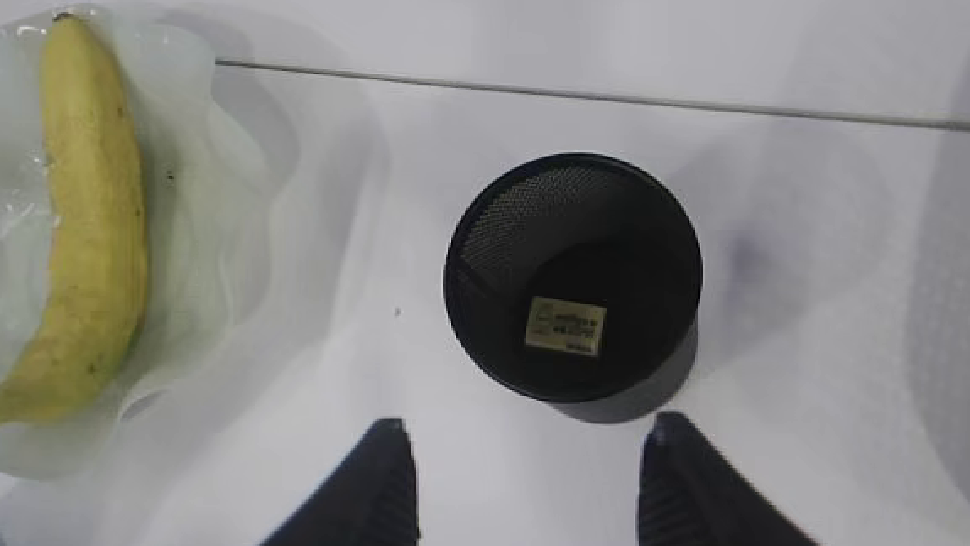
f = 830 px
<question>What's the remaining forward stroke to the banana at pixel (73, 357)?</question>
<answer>Around 0.214 meters</answer>
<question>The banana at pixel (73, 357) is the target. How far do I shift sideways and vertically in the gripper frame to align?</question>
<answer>Left: 0.187 meters, then down: 0.110 meters</answer>
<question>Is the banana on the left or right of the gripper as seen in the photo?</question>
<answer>Left</answer>
